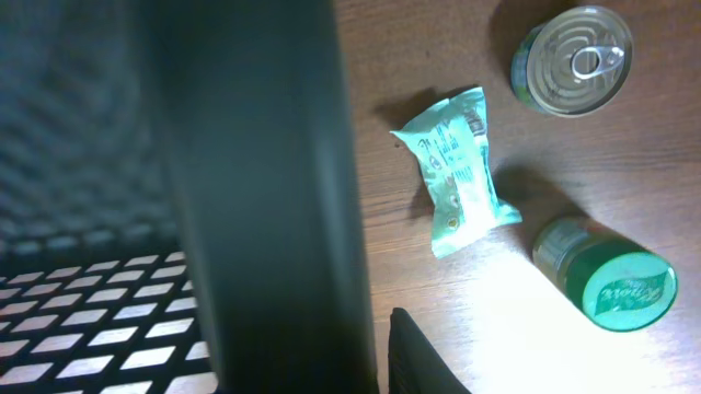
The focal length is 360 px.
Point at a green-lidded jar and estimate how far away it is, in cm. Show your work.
Location: (615, 278)
Opposite edges: (582, 310), (623, 237)
Apparent size = sqrt((623 - 582)**2 + (310 - 237)**2) = 84 px
Physical size ~ 6.3 cm
Distance from the camera = focal length * physical size / apparent size = 360 * 6.3 / 84 = 27.0 cm
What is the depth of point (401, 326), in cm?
8.2
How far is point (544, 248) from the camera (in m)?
0.310
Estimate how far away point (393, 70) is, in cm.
29.7
